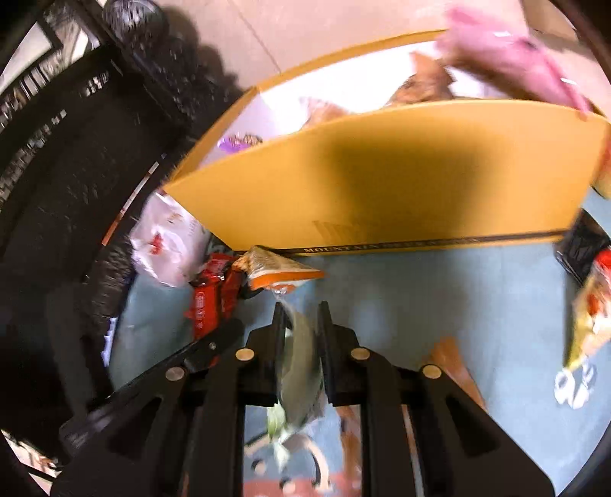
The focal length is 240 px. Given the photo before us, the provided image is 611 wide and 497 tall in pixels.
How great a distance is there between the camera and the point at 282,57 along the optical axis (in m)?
0.315

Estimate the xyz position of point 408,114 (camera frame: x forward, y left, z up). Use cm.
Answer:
(7.7, -4.3, 5.5)

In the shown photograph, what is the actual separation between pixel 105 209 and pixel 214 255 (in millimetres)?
246

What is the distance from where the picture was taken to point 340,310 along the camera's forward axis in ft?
0.555

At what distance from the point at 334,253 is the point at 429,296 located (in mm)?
84

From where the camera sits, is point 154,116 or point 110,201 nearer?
point 110,201

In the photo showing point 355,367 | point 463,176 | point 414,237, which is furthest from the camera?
point 414,237

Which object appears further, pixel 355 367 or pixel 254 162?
pixel 254 162

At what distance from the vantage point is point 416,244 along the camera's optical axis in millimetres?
155

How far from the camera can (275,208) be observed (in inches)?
6.15

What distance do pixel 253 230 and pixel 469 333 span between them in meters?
0.179

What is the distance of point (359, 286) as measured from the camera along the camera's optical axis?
0.564 ft

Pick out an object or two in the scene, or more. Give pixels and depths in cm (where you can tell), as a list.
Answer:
- black packet (580,249)
- open yellow box (381,184): 11.6 cm
- green snack packet (302,367): 10.1 cm
- pink bag (511,65)
- orange packet (275,272): 18.4 cm
- yellow-red packet (587,317)

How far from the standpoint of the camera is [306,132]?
0.099 meters

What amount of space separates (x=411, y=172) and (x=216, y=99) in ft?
1.306

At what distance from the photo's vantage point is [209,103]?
35.3 cm

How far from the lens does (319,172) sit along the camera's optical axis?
120mm

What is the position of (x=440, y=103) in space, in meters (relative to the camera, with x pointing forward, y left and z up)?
(0.068, -0.055, 0.058)
